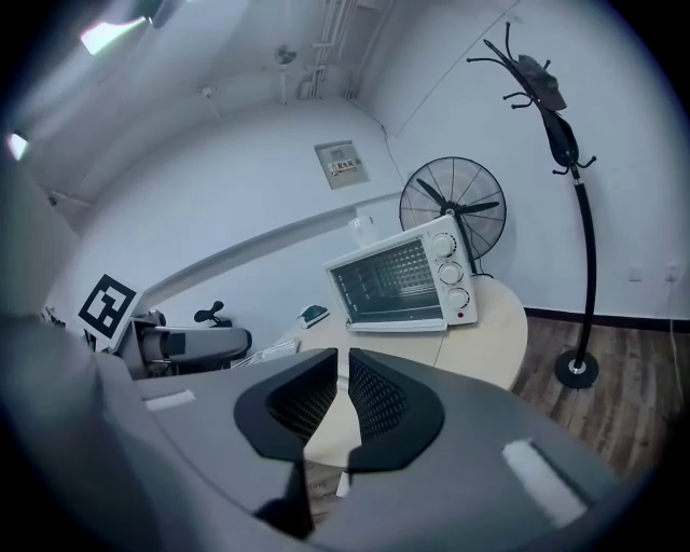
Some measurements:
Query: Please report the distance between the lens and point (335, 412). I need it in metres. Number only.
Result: 0.258
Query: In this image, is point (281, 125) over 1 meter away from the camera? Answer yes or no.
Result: yes
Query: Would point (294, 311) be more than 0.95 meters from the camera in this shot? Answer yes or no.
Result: yes
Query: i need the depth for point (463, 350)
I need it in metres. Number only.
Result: 0.276
